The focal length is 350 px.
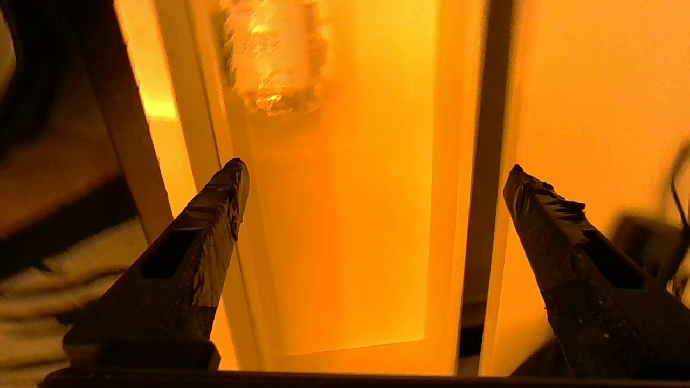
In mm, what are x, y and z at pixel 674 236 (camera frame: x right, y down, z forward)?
(228, 28, 238)

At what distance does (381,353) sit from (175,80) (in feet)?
1.255

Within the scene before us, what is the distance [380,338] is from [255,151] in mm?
281

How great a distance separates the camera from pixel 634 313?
6.9 cm

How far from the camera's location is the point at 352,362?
42.7 centimetres

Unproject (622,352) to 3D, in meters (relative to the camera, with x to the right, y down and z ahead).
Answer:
(0.054, 0.031, 0.068)

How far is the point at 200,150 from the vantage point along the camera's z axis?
227 mm

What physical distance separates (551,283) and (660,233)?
0.216 m

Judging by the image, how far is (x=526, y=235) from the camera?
11.2cm

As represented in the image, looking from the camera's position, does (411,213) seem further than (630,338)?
Yes

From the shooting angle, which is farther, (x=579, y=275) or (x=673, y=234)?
(x=673, y=234)

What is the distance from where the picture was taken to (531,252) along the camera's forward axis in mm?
108

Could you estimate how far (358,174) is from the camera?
0.345 metres

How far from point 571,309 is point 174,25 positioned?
0.234 meters

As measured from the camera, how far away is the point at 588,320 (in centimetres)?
7.8

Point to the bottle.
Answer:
[272, 54]

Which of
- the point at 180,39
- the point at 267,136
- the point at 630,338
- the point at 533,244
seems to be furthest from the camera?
the point at 267,136

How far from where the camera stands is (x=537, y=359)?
0.912ft
